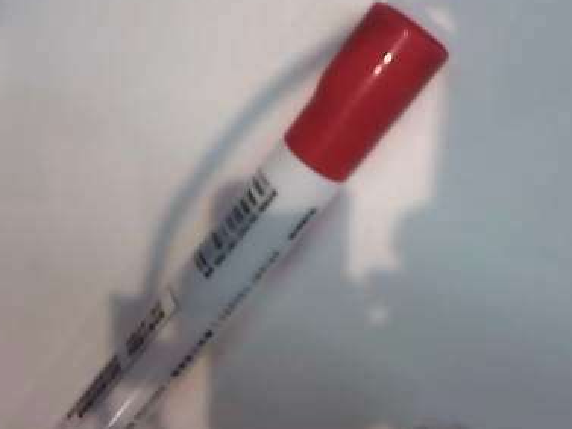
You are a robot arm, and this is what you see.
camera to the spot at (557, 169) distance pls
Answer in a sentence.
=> The camera sees the spot at (557, 169) at a depth of 0.127 metres.
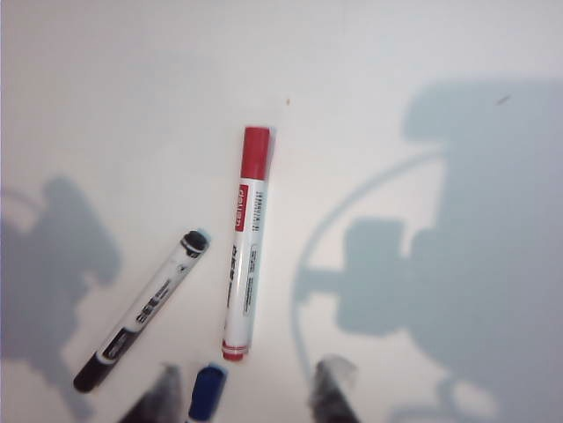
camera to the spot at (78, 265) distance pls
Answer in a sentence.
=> The camera sees the spot at (78, 265) at a depth of 0.297 metres.
